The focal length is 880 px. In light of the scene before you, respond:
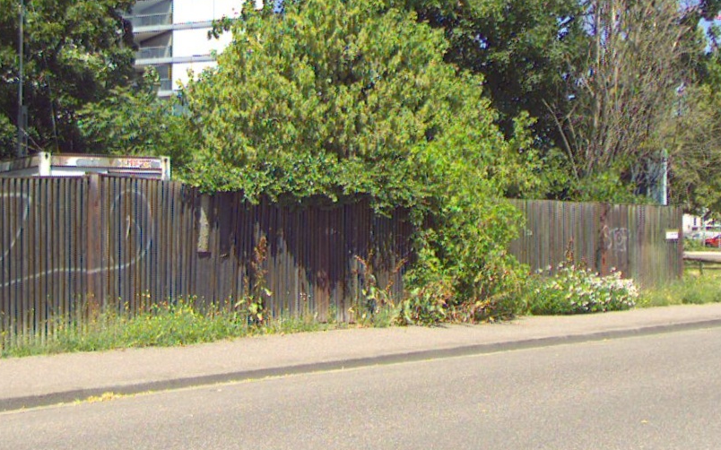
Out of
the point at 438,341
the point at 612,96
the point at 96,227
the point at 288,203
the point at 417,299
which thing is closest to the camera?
the point at 96,227

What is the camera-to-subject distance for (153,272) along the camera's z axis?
11.4 metres

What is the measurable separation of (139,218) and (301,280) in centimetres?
309

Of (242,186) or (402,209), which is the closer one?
(242,186)

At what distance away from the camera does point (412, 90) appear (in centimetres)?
1777

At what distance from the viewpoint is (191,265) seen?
38.9 ft

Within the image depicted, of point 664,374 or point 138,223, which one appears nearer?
point 664,374

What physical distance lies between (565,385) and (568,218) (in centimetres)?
1003

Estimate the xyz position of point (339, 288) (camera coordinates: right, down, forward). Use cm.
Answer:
(-35, 94, 1391)

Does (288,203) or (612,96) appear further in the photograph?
(612,96)

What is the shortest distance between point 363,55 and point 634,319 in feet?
22.6

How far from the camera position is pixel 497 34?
75.2ft

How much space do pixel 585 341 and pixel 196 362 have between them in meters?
5.82

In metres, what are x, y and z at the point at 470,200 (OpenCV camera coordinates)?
(1.73, -0.39, 14.91)

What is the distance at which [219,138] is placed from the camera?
1727 centimetres

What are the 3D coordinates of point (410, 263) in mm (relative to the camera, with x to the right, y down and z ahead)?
(770, 608, 14778)

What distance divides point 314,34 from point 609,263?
796 cm

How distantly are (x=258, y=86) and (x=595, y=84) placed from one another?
805 centimetres

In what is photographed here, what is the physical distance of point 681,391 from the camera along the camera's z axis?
885 cm

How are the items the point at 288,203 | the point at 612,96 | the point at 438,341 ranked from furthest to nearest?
the point at 612,96 > the point at 288,203 > the point at 438,341

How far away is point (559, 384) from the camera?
8.98 meters

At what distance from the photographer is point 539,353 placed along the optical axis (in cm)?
1127

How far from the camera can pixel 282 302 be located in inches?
483
